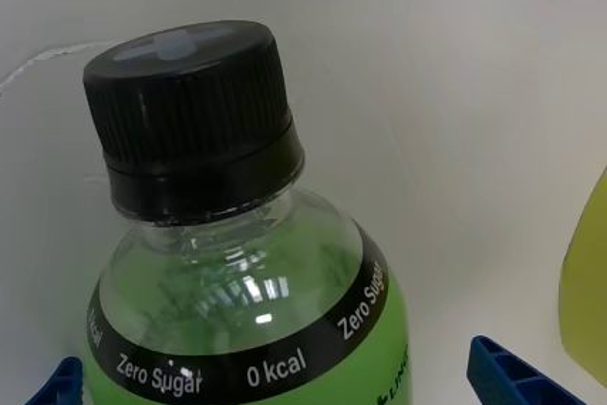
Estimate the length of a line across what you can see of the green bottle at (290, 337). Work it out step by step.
Actual size ~ 5.5 cm
Edge pixels: (88, 349), (405, 331)
Apparent size = sqrt((405 - 88)**2 + (349 - 331)**2) = 318 px
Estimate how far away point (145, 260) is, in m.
0.096
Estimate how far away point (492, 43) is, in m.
0.150
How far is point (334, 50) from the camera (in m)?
0.132
